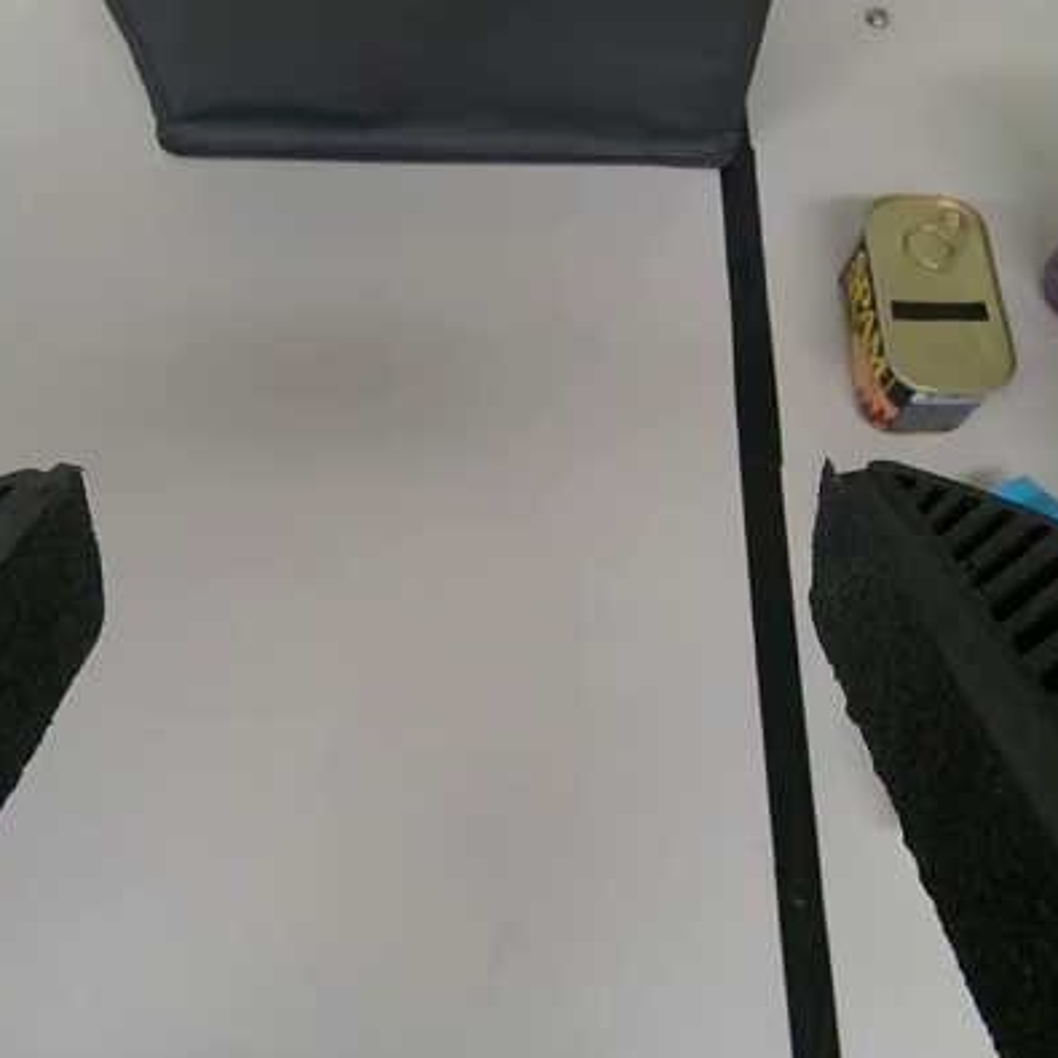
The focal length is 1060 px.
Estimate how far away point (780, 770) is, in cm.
41.9
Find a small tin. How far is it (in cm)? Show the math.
Location: (933, 336)
Edges: (913, 196), (941, 430)
Size in the image = sqrt((941 - 913)**2 + (430 - 196)**2) = 236 px
Physical size ~ 10.9 cm
Depth = focal length * physical size / size in the image = 1060 * 10.9 / 236 = 49.0 cm
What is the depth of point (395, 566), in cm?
45.2
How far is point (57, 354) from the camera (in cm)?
49.2
